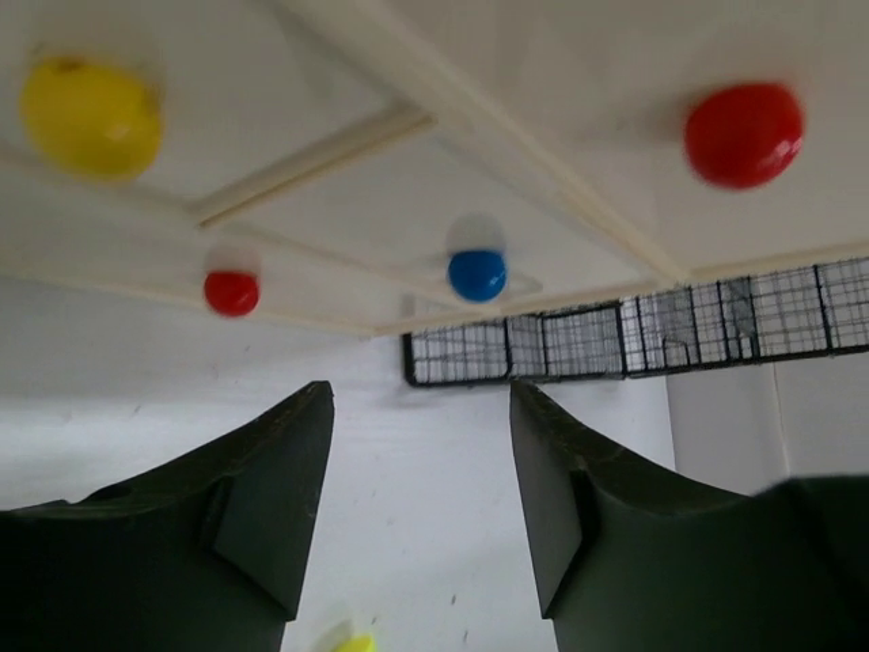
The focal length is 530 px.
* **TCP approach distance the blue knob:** 4 cm
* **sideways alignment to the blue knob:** right by 2 cm
